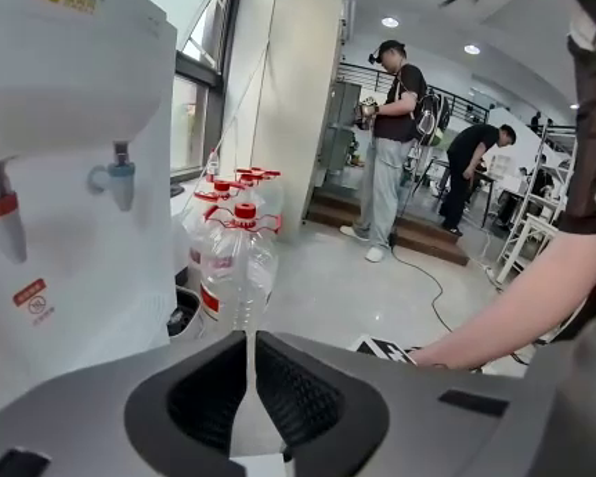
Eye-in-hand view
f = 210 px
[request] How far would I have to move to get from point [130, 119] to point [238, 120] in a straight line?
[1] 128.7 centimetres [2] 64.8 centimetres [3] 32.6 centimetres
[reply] [1]
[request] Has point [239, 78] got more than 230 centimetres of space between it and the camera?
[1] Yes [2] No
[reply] [2]
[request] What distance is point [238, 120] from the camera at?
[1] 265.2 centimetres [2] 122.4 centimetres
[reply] [2]
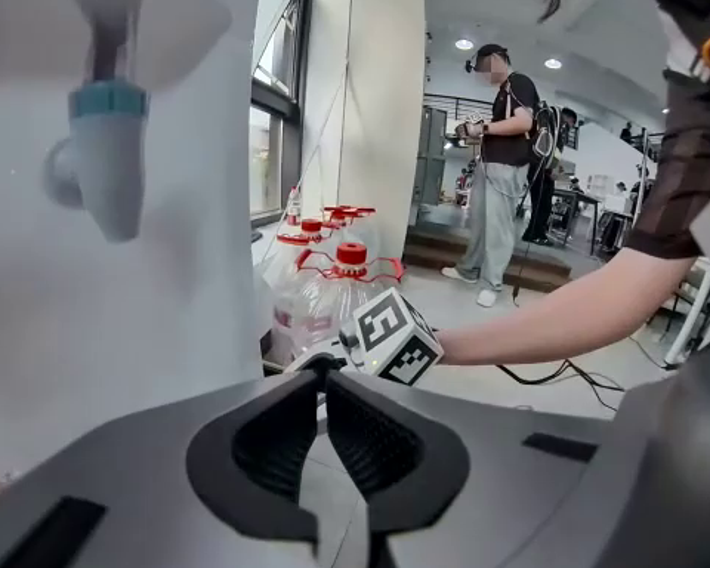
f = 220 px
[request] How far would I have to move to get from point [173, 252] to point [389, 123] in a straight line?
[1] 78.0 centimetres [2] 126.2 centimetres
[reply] [2]
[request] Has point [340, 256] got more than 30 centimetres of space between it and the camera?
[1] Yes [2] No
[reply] [1]
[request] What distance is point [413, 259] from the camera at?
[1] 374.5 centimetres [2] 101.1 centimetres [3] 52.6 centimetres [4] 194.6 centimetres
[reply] [4]
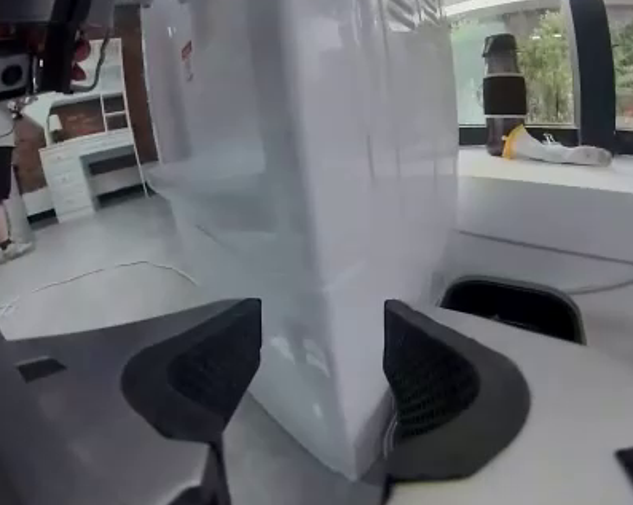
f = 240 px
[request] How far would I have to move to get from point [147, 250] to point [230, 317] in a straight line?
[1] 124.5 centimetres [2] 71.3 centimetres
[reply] [1]
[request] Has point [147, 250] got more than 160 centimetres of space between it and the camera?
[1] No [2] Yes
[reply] [1]
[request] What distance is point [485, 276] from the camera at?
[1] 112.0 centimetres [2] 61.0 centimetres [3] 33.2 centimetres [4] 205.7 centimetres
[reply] [3]
